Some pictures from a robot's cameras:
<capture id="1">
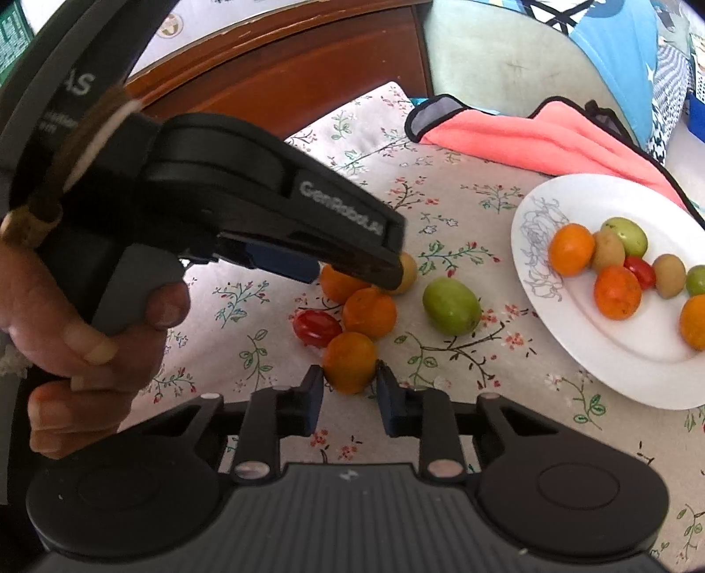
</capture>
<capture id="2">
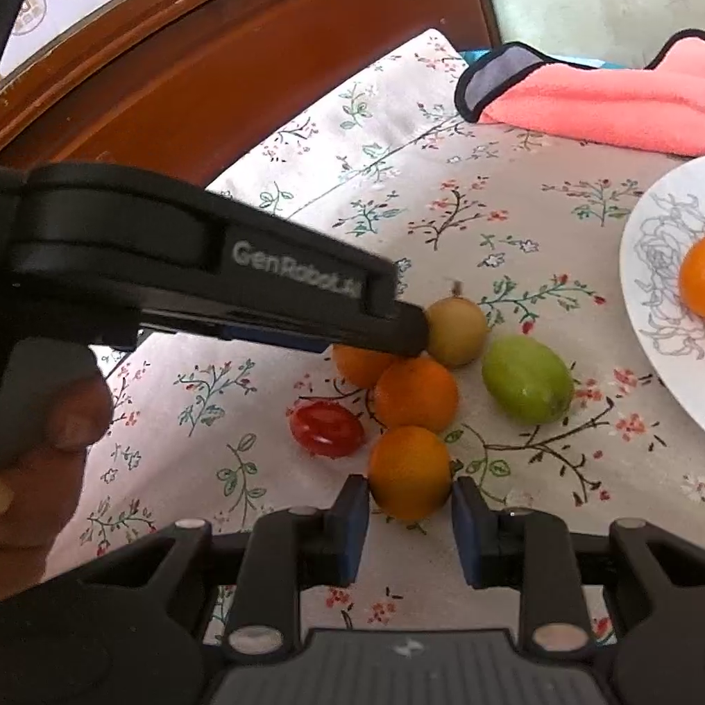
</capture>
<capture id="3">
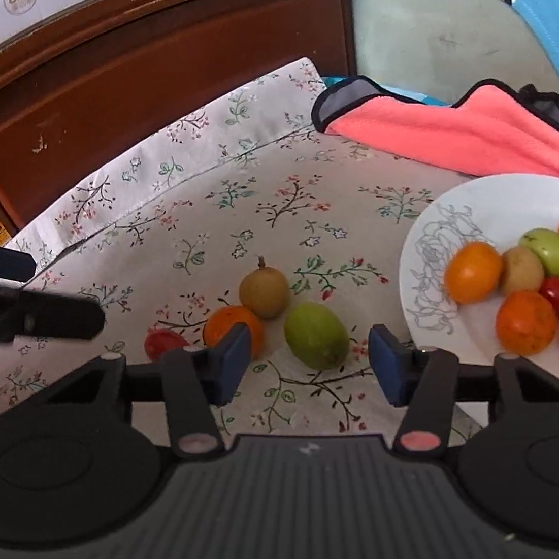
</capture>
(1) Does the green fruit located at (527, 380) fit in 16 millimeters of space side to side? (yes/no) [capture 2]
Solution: no
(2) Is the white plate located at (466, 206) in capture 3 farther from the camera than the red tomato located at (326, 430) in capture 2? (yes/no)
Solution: yes
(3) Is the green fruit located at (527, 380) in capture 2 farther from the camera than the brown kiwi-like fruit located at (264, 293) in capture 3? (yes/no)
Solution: no
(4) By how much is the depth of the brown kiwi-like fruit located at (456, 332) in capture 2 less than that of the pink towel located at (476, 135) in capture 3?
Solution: 76 millimeters
